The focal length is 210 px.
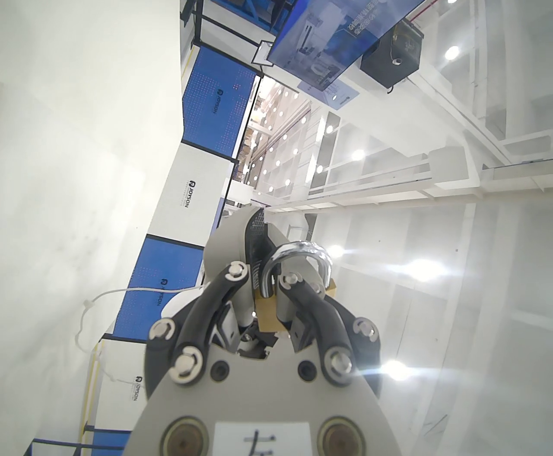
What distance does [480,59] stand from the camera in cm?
428.3

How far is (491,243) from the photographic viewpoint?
4.20 meters

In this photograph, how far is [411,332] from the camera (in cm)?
504.8

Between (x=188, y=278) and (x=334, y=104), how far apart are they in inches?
148.58

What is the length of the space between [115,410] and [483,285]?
699.9 cm

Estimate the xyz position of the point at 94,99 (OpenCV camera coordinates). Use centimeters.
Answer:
(-14.6, -10.8, 16.1)

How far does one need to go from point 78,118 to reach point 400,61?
12.232ft

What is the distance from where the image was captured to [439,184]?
406.4 centimetres

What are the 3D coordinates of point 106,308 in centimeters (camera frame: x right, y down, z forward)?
(-35.3, 17.5, 43.4)

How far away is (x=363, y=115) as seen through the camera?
3610mm

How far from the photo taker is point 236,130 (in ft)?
10.45

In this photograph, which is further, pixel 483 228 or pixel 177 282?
pixel 483 228

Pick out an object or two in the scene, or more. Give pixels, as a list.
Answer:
- silver shackle (302, 251)

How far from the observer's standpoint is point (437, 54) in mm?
4925

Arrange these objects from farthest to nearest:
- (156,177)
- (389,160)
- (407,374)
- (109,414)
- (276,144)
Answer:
(276,144)
(389,160)
(407,374)
(109,414)
(156,177)

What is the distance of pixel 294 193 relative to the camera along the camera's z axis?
8.44m

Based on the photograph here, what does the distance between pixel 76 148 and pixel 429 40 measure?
27.664 feet

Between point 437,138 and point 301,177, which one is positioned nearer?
point 437,138
